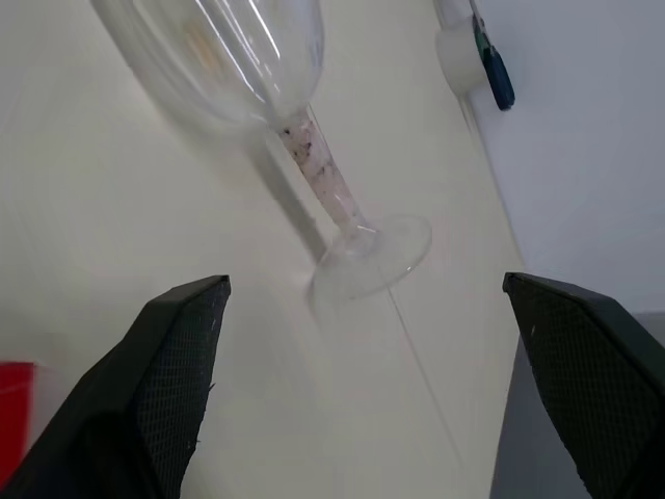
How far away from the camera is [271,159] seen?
0.23m

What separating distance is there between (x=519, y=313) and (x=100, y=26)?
177 mm

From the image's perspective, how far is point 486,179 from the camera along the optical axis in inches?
28.99

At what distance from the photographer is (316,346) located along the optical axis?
227 millimetres

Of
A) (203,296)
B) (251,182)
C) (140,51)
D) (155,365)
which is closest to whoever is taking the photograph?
(155,365)

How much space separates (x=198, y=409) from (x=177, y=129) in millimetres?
131

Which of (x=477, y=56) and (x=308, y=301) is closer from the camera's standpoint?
(x=308, y=301)

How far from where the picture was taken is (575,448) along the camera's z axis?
75 mm

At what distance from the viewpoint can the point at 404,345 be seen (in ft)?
1.05

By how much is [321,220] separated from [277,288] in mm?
63

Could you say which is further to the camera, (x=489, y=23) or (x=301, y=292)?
(x=489, y=23)

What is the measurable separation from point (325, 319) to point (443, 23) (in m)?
0.55

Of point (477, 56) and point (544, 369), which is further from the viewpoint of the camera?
point (477, 56)

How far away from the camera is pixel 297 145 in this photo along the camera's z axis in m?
0.19

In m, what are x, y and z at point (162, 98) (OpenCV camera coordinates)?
(-0.067, -0.062, 0.167)

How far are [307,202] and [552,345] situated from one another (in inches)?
7.16

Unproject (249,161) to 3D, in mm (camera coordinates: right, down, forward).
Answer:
(-40, -45, 211)

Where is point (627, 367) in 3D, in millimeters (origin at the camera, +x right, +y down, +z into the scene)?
(46, 18, 62)

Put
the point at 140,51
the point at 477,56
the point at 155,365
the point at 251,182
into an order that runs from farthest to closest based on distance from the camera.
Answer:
the point at 477,56 → the point at 251,182 → the point at 140,51 → the point at 155,365

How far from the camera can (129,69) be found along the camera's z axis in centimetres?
16.2

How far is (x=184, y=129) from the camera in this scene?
17.7cm

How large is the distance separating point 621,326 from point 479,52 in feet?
1.94

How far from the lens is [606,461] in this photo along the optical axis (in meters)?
0.07
